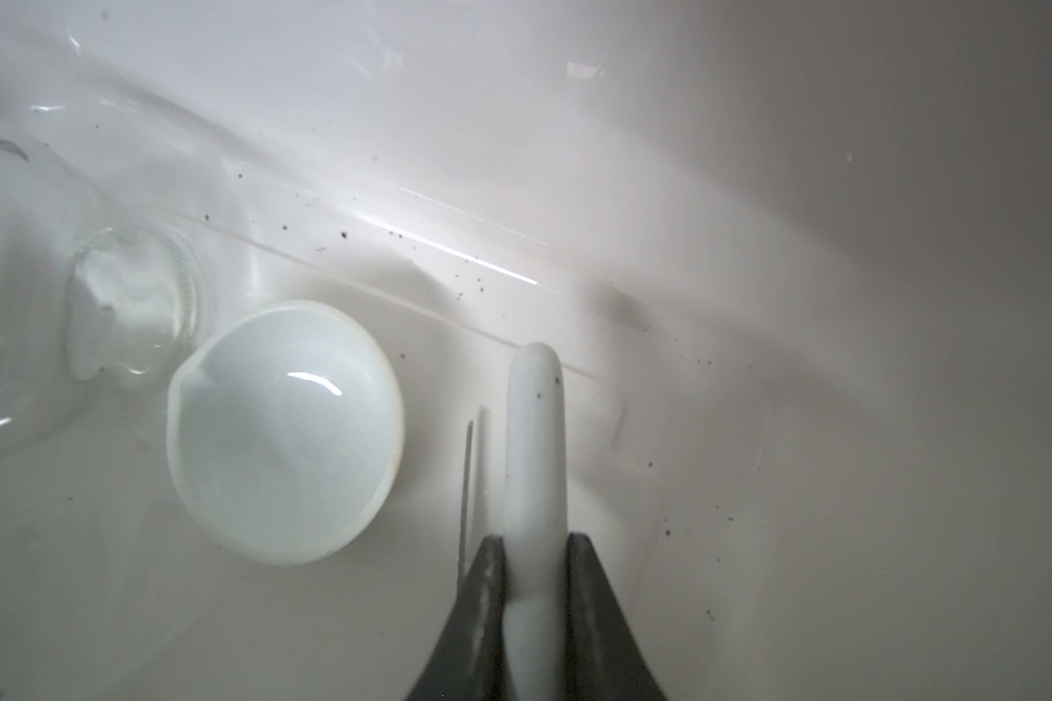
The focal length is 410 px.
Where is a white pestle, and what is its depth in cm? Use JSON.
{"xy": [532, 616], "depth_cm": 7.6}
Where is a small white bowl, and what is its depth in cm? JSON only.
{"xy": [284, 426], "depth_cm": 13.2}
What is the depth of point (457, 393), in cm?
13.3
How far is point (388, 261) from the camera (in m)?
0.132
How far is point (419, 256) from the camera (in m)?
0.132
